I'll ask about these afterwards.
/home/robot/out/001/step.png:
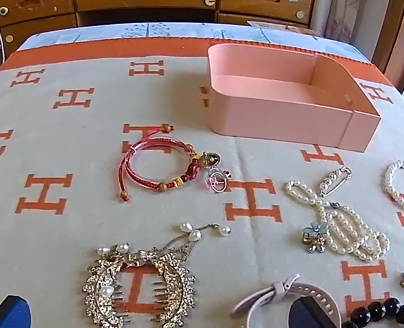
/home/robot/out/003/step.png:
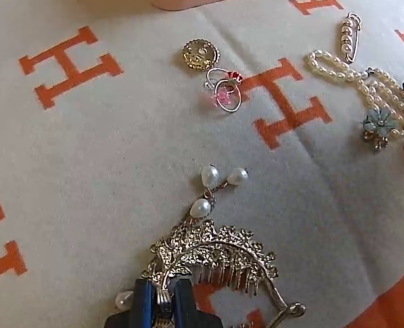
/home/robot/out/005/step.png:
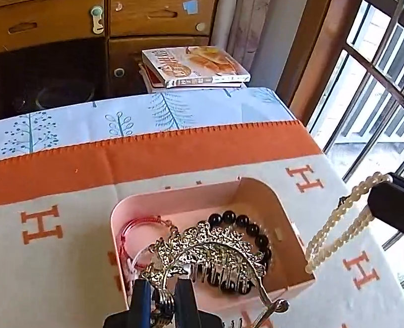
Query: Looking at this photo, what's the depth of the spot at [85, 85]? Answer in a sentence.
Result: From the viewpoint of this photo, the spot at [85, 85] is 111.4 centimetres away.
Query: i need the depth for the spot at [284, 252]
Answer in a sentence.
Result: The range from the camera to the spot at [284, 252] is 31.1 centimetres.
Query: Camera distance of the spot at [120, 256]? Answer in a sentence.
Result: The camera sees the spot at [120, 256] at a depth of 27.0 centimetres.
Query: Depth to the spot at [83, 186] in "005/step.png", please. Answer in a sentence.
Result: The z-distance from the camera to the spot at [83, 186] in "005/step.png" is 34.4 centimetres.
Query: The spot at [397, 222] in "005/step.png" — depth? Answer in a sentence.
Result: The estimated depth of the spot at [397, 222] in "005/step.png" from the camera is 12.2 centimetres.
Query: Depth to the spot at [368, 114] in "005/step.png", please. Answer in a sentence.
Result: Along the camera's viewing axis, the spot at [368, 114] in "005/step.png" is 135.8 centimetres out.
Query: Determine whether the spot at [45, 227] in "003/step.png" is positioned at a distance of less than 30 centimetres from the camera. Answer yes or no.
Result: yes
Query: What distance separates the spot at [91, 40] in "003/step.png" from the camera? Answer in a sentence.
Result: Looking through the camera, the spot at [91, 40] in "003/step.png" is about 15.9 centimetres away.
